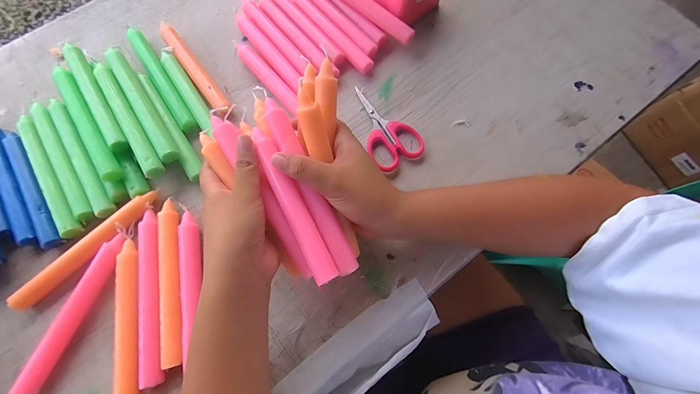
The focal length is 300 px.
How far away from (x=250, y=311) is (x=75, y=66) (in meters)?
0.367

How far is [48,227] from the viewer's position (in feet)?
1.019

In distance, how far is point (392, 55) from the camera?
0.377m

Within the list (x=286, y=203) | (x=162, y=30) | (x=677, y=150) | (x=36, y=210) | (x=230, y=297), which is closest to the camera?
(x=230, y=297)

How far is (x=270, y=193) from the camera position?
0.836 ft

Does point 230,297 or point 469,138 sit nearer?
point 230,297

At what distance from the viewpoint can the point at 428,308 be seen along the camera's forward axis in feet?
0.991

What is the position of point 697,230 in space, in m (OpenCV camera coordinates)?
(0.246, 0.024, 0.210)

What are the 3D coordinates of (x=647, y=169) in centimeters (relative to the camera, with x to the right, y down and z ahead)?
(111.1, -10.5, 111.0)

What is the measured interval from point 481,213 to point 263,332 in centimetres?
21.4

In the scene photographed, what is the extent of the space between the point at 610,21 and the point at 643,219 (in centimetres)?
30.5

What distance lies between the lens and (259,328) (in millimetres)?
239

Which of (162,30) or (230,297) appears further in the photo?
(162,30)

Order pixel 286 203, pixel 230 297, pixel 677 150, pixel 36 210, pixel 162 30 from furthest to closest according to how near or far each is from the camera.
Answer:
1. pixel 677 150
2. pixel 162 30
3. pixel 36 210
4. pixel 286 203
5. pixel 230 297

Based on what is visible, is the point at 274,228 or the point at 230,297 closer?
the point at 230,297

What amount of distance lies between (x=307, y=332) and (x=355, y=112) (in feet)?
0.816

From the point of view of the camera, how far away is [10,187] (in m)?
0.322

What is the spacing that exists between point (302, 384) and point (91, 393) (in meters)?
0.194

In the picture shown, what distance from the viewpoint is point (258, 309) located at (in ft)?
0.773

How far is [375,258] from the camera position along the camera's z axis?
1.010ft

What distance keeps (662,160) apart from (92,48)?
63.62 inches

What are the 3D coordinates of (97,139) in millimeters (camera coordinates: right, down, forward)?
(-276, -63, 325)

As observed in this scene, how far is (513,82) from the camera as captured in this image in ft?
1.178
